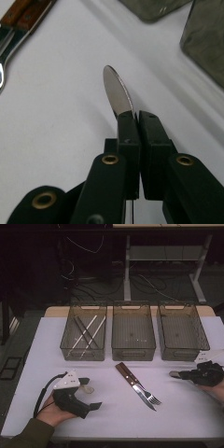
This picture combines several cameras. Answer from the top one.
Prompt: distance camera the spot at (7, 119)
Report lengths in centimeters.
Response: Around 14.7 cm.

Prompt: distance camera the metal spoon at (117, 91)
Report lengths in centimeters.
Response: Around 12.5 cm.

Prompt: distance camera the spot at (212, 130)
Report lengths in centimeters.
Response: Around 13.0 cm.

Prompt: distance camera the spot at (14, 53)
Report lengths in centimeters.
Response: Around 17.6 cm.

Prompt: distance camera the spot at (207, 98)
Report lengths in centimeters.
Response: Around 14.2 cm.

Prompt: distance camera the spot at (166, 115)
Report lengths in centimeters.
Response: Around 13.7 cm.

